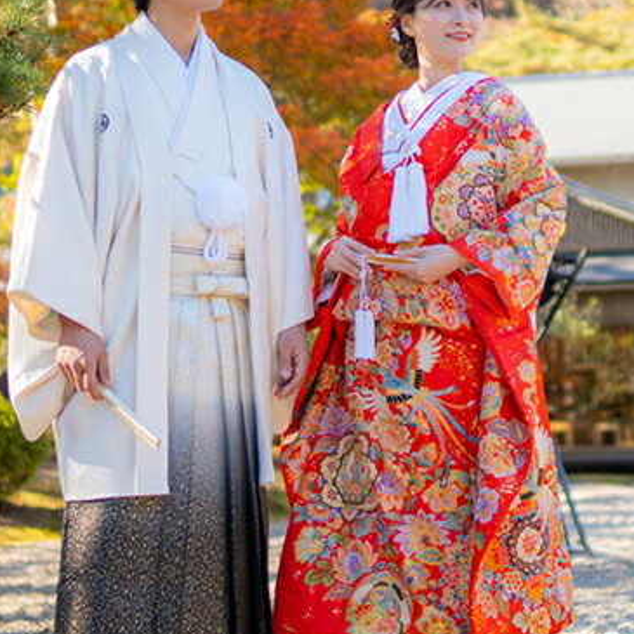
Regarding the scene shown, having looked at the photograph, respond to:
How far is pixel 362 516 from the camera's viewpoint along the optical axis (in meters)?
3.74

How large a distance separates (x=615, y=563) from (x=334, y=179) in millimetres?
3303

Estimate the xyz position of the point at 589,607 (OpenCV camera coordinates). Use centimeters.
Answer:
(118, 126, 682)

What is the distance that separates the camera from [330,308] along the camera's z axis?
3914mm

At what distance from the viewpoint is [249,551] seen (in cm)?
362

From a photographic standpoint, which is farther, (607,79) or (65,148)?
(607,79)

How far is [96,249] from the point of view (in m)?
3.49

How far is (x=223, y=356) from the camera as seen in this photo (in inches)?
143

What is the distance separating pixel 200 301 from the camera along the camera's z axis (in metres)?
3.60

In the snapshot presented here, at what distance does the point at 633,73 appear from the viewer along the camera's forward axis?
25.4 m

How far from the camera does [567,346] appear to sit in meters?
18.8

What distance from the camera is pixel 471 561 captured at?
362cm

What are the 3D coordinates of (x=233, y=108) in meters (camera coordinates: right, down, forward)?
(-0.20, -0.49, 3.70)

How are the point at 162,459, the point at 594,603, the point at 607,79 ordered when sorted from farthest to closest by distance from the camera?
the point at 607,79, the point at 594,603, the point at 162,459

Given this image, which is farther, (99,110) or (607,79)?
(607,79)

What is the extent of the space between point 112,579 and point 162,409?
14.8 inches

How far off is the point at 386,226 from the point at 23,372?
3.05 feet

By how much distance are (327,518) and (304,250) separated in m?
0.64

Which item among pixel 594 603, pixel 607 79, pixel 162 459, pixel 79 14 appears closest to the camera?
pixel 162 459

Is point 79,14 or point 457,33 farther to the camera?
point 79,14

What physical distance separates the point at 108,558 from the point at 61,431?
1.04ft

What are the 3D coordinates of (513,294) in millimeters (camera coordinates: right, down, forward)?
(463, -53, 3699)

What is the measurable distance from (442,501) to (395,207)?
0.71 meters
